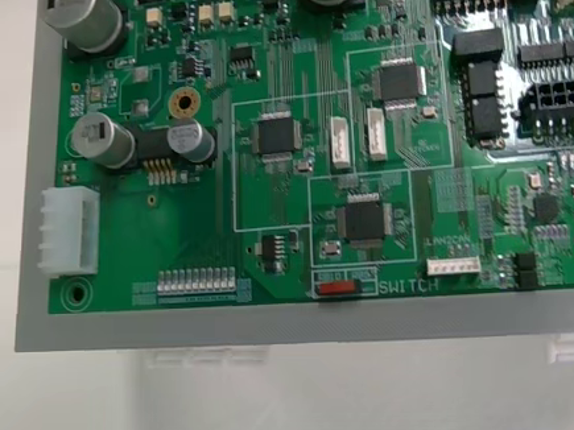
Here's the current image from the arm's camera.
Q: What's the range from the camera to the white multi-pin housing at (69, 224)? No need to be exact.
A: 14 cm
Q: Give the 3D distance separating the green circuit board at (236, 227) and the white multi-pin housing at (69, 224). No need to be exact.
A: 4 cm
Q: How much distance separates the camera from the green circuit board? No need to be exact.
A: 14 cm
